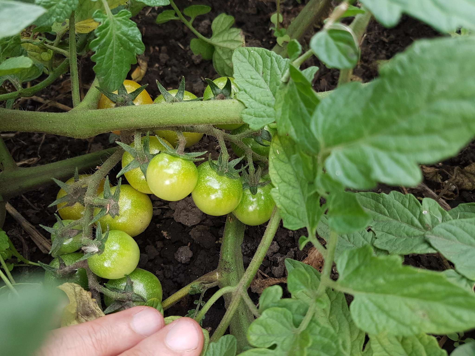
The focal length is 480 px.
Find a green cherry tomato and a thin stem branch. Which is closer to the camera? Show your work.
Green cherry tomato: at (139, 286), depth ≈ 22.4 cm
Thin stem branch: at (249, 274), depth ≈ 19.7 cm
Comparison: 19.7 < 22.4
Closer: thin stem branch
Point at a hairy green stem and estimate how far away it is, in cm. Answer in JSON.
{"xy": [233, 277], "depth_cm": 23.9}
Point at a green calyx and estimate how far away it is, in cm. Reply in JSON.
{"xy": [122, 95], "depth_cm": 21.9}
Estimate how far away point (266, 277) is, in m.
0.267
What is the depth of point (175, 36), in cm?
32.2
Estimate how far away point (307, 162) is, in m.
0.163
